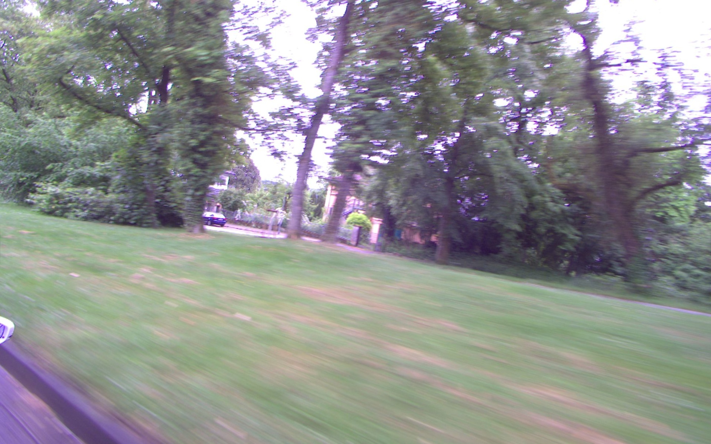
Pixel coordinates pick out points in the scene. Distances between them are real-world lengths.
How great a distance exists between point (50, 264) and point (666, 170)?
16848mm

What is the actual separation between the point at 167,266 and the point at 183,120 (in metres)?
7.39

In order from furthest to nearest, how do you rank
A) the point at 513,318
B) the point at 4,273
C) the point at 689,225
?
the point at 689,225
the point at 4,273
the point at 513,318

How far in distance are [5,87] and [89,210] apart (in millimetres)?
21066

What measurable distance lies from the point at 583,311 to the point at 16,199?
2719 centimetres

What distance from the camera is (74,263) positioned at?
645 cm

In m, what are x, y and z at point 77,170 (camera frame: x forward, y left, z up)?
(18.54, 14.21, 2.99)

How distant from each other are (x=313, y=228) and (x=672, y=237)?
30.1m

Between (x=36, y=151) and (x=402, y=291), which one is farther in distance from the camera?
(x=36, y=151)

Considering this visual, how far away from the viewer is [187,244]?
10.3 metres

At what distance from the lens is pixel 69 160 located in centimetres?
1855

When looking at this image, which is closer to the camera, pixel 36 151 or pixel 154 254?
pixel 154 254

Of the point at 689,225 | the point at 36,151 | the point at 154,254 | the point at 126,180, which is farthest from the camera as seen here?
the point at 689,225

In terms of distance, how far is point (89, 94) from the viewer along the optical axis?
1392cm

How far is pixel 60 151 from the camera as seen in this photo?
18.4 meters

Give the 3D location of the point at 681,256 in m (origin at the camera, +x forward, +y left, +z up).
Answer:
(26.38, -23.43, -1.73)

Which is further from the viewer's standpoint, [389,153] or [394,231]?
[394,231]

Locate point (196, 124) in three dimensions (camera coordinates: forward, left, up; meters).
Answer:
(12.41, 5.45, 3.52)

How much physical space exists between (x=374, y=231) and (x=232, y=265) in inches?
1195

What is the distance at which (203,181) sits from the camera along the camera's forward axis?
40.5 feet

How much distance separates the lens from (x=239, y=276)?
6930 millimetres

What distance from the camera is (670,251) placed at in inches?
1003

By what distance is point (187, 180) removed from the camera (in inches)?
503
